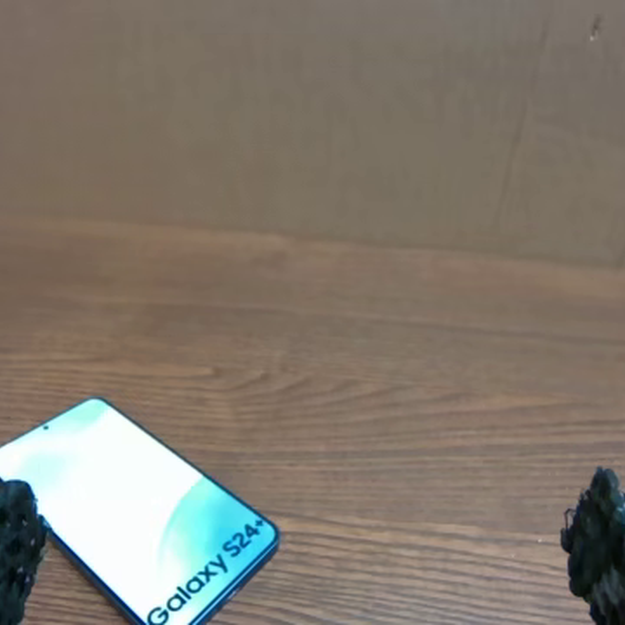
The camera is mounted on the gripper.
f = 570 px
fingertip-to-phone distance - 0.204 m
